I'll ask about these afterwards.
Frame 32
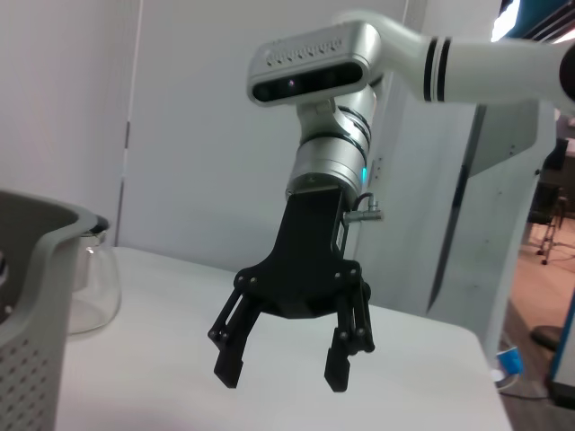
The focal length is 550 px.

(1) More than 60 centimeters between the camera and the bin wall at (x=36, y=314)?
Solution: No
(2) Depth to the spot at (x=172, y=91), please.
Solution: The distance between the camera and the spot at (x=172, y=91) comes out to 84.0 centimeters.
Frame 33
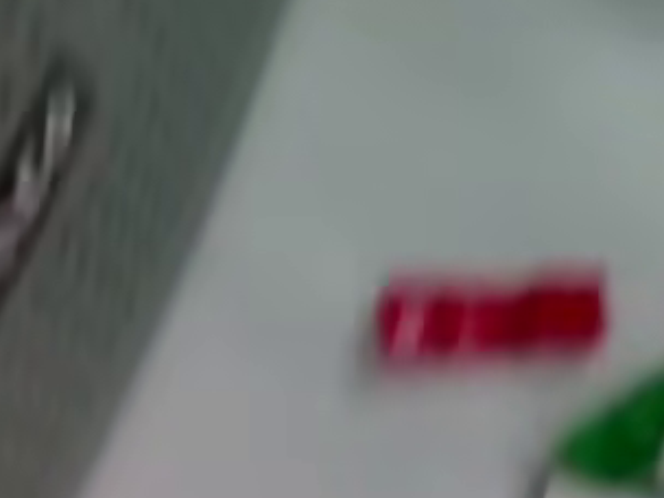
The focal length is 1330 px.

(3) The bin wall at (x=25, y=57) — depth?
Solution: From the lens, the bin wall at (x=25, y=57) is about 19.5 centimeters away.
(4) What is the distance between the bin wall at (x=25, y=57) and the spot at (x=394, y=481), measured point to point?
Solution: Measured in 3D, the distance from the bin wall at (x=25, y=57) to the spot at (x=394, y=481) is 13.2 centimeters.
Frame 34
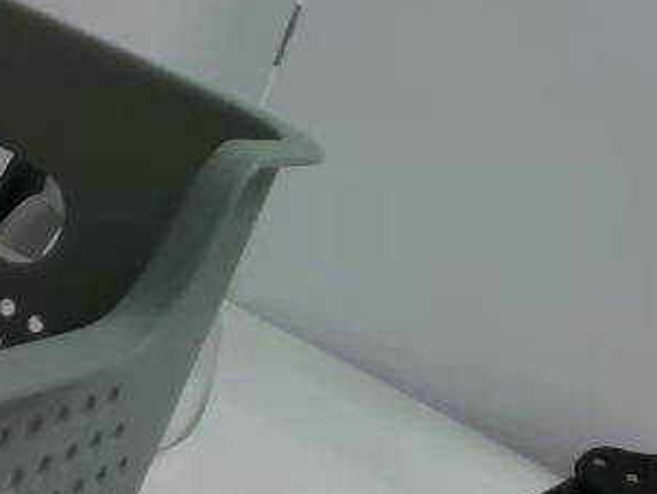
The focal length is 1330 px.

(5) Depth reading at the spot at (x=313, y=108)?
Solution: The spot at (x=313, y=108) is at a depth of 86.6 centimeters.
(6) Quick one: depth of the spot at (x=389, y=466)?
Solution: Relative to the camera, the spot at (x=389, y=466) sits at a depth of 70.6 centimeters.
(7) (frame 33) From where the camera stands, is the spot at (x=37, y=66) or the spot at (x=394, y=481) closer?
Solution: Checking the spot at (x=37, y=66) against the spot at (x=394, y=481), the one with less depth is the spot at (x=37, y=66).
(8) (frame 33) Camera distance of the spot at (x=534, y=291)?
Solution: The distance from the camera to the spot at (x=534, y=291) is 29.0 centimeters.
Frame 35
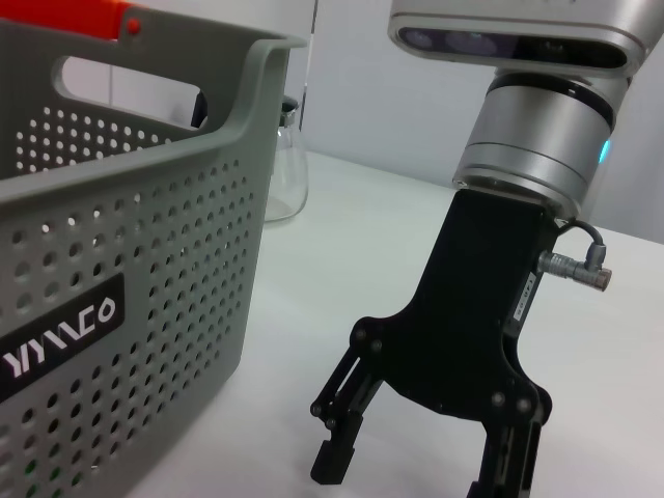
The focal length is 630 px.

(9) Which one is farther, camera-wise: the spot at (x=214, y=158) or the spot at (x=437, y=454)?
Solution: When the spot at (x=214, y=158) and the spot at (x=437, y=454) are compared by camera distance, the farther is the spot at (x=437, y=454).
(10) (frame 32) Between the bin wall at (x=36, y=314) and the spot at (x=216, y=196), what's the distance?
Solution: The real-world distance between the bin wall at (x=36, y=314) and the spot at (x=216, y=196) is approximately 61.3 centimeters.
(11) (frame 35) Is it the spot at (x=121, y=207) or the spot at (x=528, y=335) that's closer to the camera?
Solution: Comparing the spot at (x=121, y=207) with the spot at (x=528, y=335), the nearer to the camera is the spot at (x=121, y=207).
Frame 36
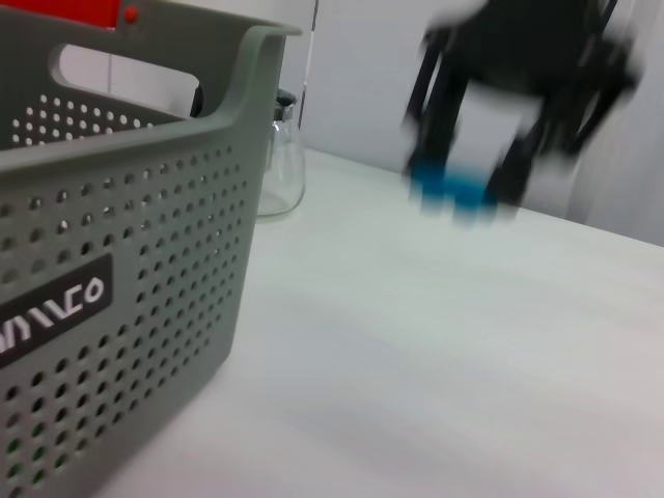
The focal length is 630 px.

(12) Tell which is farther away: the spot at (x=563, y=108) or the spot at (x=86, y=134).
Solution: Of the two, the spot at (x=563, y=108) and the spot at (x=86, y=134), the farther is the spot at (x=86, y=134).
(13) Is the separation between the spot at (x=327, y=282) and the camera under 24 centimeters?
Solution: No
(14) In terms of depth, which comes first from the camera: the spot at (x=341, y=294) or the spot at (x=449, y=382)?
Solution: Depth-wise, of the spot at (x=341, y=294) and the spot at (x=449, y=382), the nearer is the spot at (x=449, y=382).
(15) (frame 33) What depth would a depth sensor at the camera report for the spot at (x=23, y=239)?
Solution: Along the camera's viewing axis, the spot at (x=23, y=239) is 21.2 centimeters out.
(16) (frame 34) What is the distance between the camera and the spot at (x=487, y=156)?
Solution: The camera sees the spot at (x=487, y=156) at a depth of 83.8 centimeters.
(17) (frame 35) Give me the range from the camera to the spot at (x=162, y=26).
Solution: Looking through the camera, the spot at (x=162, y=26) is about 36.4 centimeters away.
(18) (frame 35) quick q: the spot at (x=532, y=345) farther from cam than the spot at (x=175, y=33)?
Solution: Yes
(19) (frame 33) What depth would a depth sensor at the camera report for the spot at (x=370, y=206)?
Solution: The depth of the spot at (x=370, y=206) is 30.7 centimeters.
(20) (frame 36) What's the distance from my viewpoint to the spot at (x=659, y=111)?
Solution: Seen from the camera, the spot at (x=659, y=111) lies at a depth of 79.1 centimeters.
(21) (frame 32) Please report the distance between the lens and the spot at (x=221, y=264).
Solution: The camera is separated from the spot at (x=221, y=264) by 88.9 centimeters.
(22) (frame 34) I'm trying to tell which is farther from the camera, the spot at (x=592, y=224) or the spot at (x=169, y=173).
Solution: Of the spot at (x=592, y=224) and the spot at (x=169, y=173), the one sitting further away is the spot at (x=592, y=224).
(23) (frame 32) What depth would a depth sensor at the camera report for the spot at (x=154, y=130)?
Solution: Seen from the camera, the spot at (x=154, y=130) lies at a depth of 85.5 centimeters.
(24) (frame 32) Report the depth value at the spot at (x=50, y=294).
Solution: Seen from the camera, the spot at (x=50, y=294) lies at a depth of 27.4 centimeters.
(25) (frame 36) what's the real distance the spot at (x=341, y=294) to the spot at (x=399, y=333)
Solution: In the real scene, the spot at (x=341, y=294) and the spot at (x=399, y=333) are separated by 6.3 centimeters, point to point.
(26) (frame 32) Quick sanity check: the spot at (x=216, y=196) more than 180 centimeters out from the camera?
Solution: No
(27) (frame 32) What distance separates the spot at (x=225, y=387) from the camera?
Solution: Along the camera's viewing axis, the spot at (x=225, y=387) is 52.0 centimeters out.
